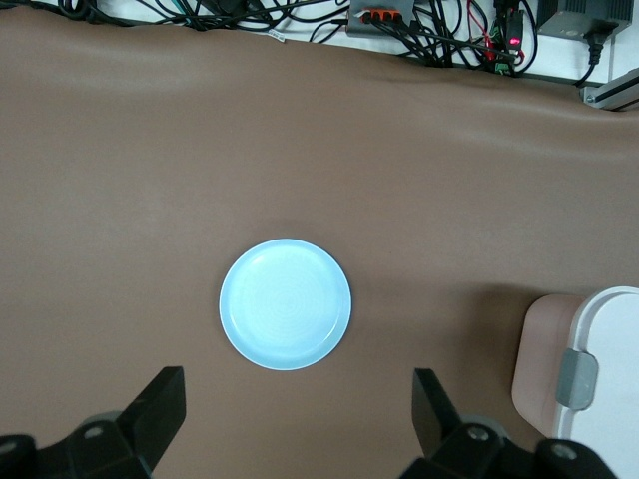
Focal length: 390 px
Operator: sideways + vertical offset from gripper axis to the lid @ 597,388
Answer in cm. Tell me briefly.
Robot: Go 32.6 centimeters to the right and 12.8 centimeters down.
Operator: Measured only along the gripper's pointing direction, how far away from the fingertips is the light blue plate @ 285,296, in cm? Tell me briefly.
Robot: 39.3 centimeters ahead.
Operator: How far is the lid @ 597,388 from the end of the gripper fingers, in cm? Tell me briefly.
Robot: About 44.0 centimeters straight-line.
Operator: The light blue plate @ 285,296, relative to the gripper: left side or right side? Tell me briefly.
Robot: It's left for the light blue plate @ 285,296.
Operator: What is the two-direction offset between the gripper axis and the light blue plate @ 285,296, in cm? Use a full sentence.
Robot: Move the gripper 4.5 centimeters to the left and 4.9 centimeters down.
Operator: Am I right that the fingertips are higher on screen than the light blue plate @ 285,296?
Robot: No.
